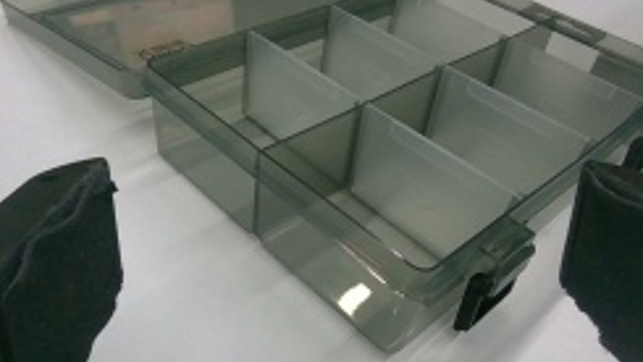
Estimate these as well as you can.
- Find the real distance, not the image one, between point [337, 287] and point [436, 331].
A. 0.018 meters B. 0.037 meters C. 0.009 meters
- B
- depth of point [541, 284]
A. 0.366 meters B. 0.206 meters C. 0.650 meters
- B
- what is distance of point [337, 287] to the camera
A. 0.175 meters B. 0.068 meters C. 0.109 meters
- A
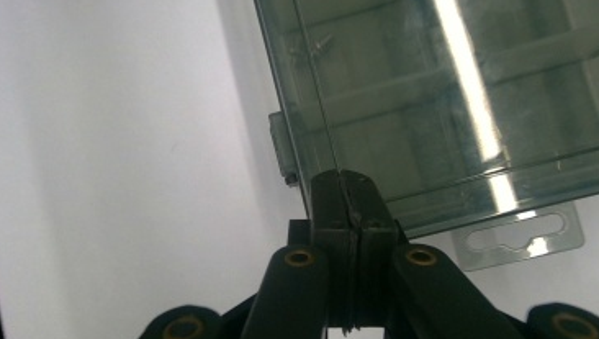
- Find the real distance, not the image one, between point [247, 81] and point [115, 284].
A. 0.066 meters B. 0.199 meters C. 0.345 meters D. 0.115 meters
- D
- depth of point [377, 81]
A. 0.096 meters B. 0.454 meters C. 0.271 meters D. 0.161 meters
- D
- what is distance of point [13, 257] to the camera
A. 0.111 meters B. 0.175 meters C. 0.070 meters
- B
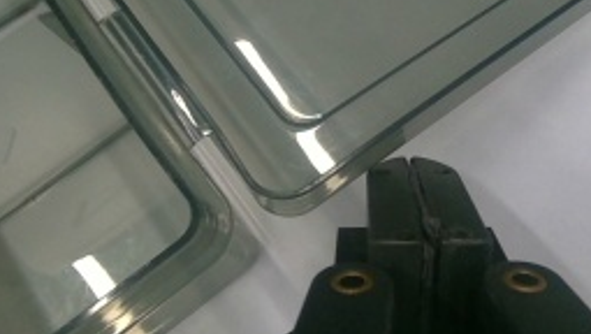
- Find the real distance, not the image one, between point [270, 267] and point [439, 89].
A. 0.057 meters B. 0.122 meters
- A
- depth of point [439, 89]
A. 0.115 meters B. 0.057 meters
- A
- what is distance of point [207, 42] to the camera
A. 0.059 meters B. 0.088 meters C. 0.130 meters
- C
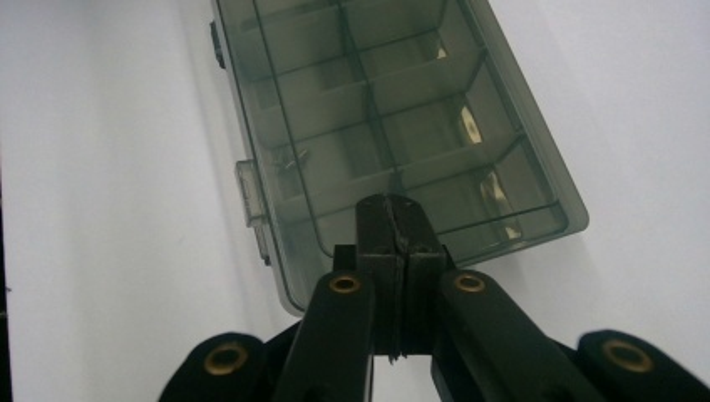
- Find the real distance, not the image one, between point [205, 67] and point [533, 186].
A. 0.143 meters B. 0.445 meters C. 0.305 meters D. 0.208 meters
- D
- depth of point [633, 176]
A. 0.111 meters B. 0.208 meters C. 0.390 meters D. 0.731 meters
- B
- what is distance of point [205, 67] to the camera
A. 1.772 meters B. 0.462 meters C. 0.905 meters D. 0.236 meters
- D
